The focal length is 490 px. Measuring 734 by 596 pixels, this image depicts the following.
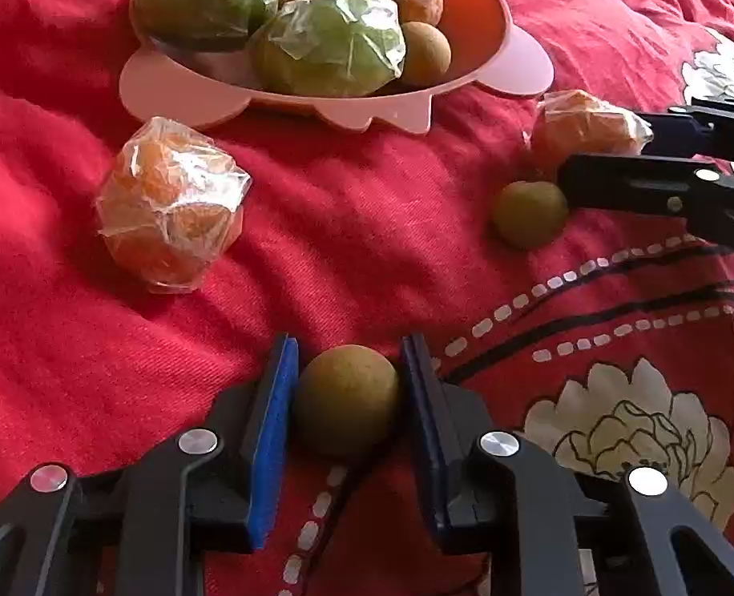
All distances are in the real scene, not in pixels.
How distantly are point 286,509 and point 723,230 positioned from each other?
0.443 ft

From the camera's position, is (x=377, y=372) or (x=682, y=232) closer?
(x=377, y=372)

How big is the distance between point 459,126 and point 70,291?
0.447ft

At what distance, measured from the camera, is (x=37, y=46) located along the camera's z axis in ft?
0.459

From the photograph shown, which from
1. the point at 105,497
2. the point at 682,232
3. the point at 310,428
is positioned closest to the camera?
the point at 105,497

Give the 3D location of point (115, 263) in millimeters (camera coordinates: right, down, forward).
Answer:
(-63, -7, 112)

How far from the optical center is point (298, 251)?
0.131 m

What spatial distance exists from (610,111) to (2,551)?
7.56 inches

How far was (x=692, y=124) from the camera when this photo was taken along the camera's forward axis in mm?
156

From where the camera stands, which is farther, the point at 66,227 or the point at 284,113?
the point at 284,113

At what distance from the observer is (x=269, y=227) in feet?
0.433

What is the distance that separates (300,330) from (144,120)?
0.255 feet

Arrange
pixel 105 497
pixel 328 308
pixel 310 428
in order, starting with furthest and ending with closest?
pixel 328 308 → pixel 310 428 → pixel 105 497

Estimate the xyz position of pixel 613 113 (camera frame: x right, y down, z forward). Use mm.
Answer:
(84, -59, 143)

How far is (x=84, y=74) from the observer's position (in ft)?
0.454

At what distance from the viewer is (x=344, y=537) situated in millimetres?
99

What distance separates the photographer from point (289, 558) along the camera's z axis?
93 mm

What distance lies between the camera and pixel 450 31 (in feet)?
0.610

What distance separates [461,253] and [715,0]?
465mm

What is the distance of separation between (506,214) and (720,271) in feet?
0.329

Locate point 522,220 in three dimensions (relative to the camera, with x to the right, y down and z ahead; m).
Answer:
(0.048, -0.023, 0.145)

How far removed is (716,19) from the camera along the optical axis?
0.333 m

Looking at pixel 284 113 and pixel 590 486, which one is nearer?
pixel 590 486
